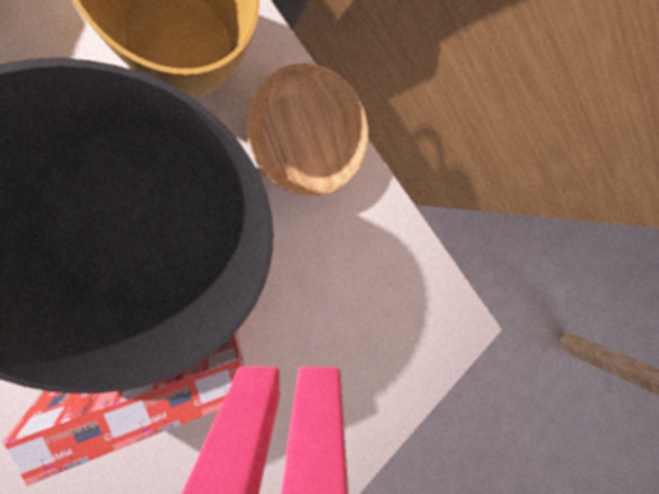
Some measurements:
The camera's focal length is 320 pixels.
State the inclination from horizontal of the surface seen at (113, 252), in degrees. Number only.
0
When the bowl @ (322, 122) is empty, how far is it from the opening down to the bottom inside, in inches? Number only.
1
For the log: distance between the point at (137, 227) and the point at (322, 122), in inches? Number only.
7
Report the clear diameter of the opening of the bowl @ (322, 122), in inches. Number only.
4
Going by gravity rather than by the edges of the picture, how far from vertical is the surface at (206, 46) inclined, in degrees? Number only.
90
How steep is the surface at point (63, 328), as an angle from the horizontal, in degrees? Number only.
86
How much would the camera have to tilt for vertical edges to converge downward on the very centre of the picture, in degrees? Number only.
23
